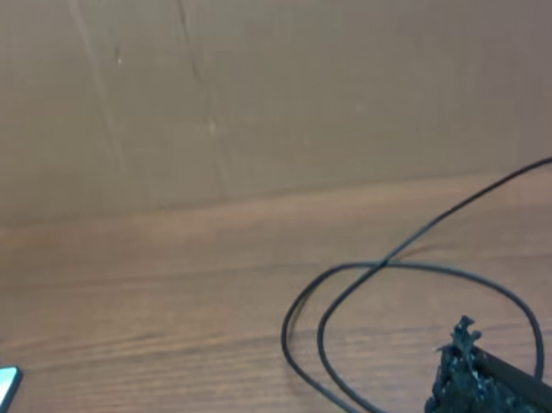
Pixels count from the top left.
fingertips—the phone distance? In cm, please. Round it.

43

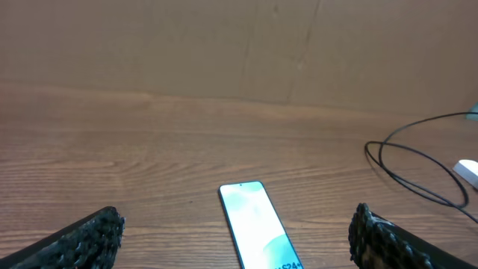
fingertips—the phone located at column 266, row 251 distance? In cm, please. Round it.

25

